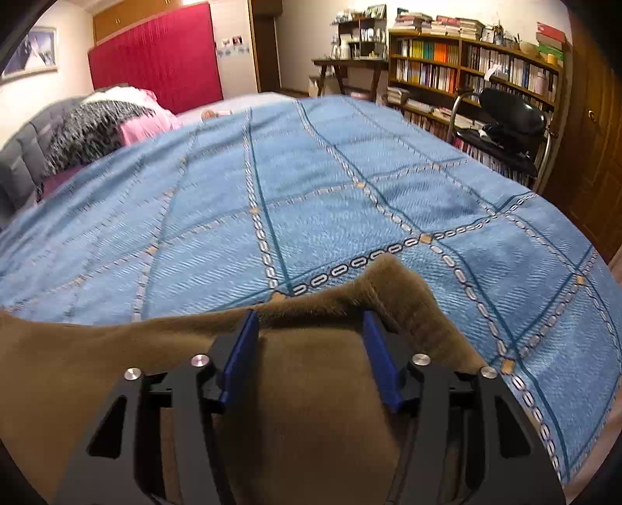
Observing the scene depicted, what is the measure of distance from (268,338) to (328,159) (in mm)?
275

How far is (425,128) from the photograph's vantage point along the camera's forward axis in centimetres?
179.2

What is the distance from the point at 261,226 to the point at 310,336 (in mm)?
138

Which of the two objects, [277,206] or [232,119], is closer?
[277,206]

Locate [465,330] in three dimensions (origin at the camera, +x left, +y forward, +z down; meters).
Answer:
(-0.098, 0.121, 0.048)

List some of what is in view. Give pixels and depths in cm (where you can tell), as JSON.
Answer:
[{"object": "pants", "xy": [78, 369]}, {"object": "cuff", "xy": [404, 288], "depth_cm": 10.9}, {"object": "black chair", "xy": [505, 117]}, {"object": "bookshelf", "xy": [467, 66]}, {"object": "bedspread", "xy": [311, 194], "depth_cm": 26.3}]

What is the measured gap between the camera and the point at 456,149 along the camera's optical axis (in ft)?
1.154

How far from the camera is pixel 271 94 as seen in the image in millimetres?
1987

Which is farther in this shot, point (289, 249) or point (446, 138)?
point (446, 138)

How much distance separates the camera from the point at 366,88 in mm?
2366

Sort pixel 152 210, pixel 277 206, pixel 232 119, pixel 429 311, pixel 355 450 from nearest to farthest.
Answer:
pixel 355 450 < pixel 429 311 < pixel 277 206 < pixel 152 210 < pixel 232 119

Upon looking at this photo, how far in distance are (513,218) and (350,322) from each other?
22.8cm

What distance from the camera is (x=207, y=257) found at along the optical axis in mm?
206

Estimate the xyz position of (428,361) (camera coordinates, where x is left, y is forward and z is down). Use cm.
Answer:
(-4.1, 7.0, 3.7)

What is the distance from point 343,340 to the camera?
0.116m

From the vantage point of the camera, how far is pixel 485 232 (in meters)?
0.183

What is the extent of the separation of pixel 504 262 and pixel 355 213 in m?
0.151

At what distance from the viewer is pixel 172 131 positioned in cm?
49.0
